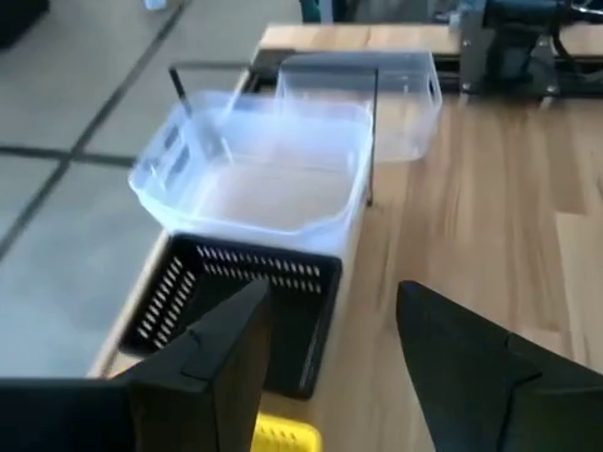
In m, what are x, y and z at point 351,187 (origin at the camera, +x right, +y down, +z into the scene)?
(0.056, -0.043, 0.463)

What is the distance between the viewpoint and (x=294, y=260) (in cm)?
37.6

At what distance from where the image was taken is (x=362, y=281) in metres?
0.433

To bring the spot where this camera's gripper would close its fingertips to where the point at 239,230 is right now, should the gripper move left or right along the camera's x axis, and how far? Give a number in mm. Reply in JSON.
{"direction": "left", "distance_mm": 65}

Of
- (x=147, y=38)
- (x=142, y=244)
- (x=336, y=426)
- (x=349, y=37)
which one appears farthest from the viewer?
(x=147, y=38)

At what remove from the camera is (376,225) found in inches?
18.64

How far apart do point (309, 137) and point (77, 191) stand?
5.499 ft

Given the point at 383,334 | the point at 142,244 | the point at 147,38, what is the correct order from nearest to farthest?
the point at 383,334 → the point at 142,244 → the point at 147,38

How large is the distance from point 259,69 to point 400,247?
1.215 ft

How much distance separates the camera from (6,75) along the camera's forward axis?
8.084ft

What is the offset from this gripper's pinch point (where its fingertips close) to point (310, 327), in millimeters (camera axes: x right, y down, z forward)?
(-2, 80, 293)

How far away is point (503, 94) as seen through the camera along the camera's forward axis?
56.0cm

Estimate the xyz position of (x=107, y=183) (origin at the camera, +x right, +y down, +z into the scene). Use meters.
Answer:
(-0.853, -0.185, 1.789)

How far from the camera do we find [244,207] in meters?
0.466

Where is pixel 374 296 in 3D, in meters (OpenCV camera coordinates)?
(0.076, 0.074, 0.421)

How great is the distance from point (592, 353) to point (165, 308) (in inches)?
15.67

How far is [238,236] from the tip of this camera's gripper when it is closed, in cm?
26.4

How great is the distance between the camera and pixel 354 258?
0.451 m

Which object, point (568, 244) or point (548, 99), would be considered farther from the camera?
point (548, 99)

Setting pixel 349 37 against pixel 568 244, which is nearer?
pixel 568 244

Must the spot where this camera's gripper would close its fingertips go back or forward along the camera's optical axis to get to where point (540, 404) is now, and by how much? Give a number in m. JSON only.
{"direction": "back", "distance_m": 0.056}

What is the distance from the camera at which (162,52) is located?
2402 mm

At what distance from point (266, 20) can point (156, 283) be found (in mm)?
2467

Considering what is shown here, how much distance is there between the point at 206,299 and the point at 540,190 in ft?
1.317

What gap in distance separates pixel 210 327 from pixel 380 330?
0.347 meters

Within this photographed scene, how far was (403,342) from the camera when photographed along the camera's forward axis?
0.326 ft
